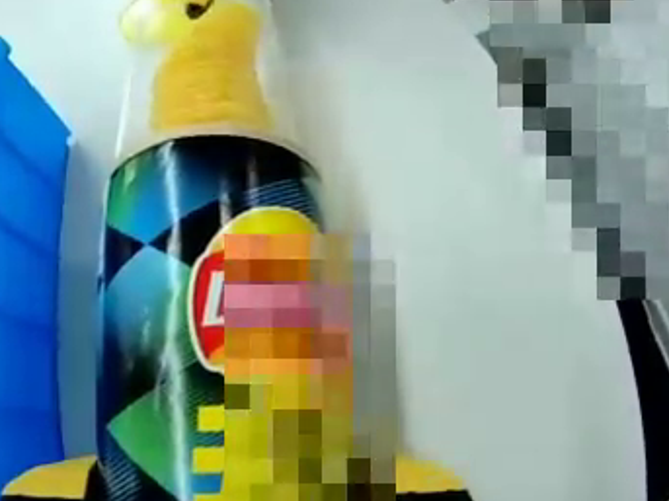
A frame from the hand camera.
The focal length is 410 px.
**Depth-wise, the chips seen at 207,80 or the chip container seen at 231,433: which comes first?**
It looks like the chip container is nearer.

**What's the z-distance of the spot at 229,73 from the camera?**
About 123 millimetres from the camera.

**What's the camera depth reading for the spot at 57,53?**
Around 210 millimetres.

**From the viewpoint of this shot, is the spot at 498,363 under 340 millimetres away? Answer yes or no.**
Yes.

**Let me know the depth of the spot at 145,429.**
69 millimetres.

